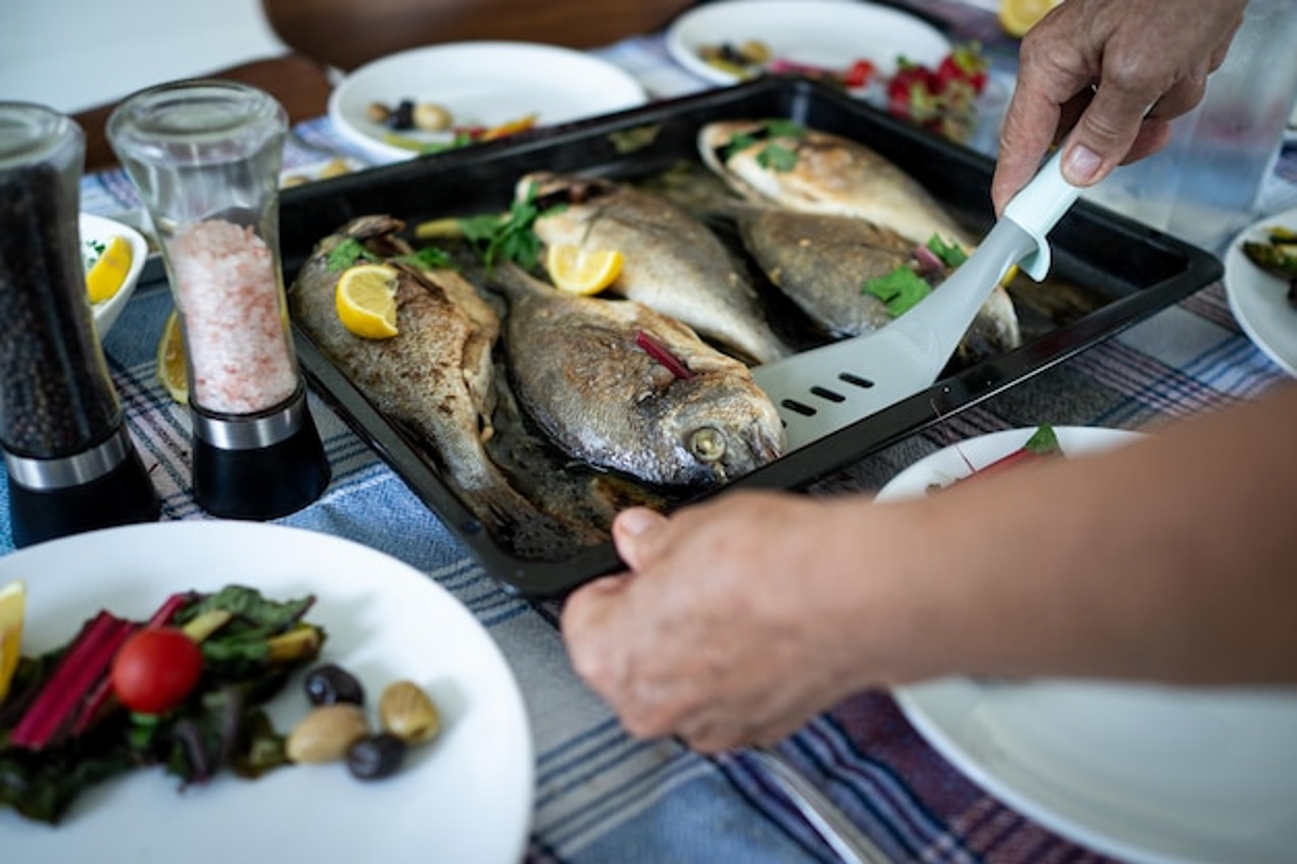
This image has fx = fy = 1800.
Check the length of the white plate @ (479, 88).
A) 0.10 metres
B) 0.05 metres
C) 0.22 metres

C

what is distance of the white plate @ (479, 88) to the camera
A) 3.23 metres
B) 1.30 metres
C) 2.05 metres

B

